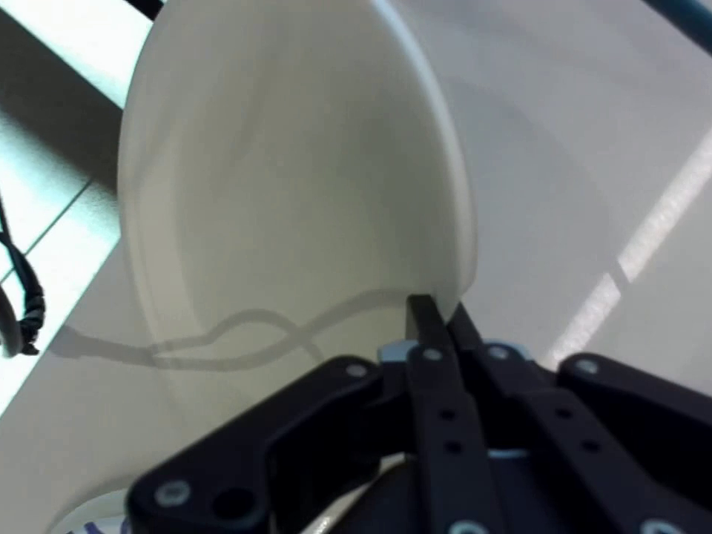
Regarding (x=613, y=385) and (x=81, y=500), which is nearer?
(x=613, y=385)

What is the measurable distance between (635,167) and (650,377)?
17.4 cm

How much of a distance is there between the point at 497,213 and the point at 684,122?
95 mm

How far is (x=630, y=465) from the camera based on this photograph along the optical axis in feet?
0.28

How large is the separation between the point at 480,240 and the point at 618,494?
201mm

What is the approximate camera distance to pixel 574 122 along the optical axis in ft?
0.88

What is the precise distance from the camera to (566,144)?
0.27 metres

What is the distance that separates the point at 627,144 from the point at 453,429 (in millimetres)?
222

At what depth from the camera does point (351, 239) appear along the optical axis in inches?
7.74

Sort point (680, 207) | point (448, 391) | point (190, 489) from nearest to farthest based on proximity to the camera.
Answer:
point (190, 489)
point (448, 391)
point (680, 207)

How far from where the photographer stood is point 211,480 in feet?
0.29

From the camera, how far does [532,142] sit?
0.27 metres

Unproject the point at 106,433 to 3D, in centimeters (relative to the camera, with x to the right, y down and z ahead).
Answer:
(-14.1, 9.4, 30.2)

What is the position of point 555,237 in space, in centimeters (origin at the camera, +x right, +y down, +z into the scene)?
(9.5, -1.4, 26.4)

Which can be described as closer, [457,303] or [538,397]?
[538,397]

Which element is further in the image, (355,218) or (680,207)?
(680,207)

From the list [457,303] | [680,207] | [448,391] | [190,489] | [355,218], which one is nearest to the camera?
[190,489]

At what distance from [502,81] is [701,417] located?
0.21 metres

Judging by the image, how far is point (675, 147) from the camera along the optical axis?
26.1 centimetres

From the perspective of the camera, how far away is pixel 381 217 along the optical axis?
0.18 meters

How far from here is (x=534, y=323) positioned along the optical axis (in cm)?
26.4

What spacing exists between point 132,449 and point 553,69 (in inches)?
11.74

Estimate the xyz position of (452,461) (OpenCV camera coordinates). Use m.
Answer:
(0.015, 0.031, 0.086)
